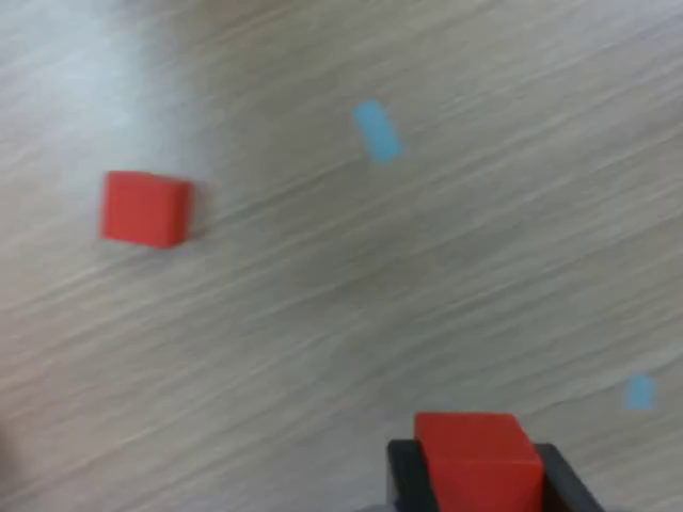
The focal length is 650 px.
d(the spot at pixel (106, 232), the spot at pixel (651, 111)) (cm): 21.3
camera depth of the spot at pixel (239, 444) (cm): 28.3
the spot at pixel (630, 261) distance from viewpoint (cm): 26.6
camera-to-spot at pixel (374, 381) distance (cm): 27.7
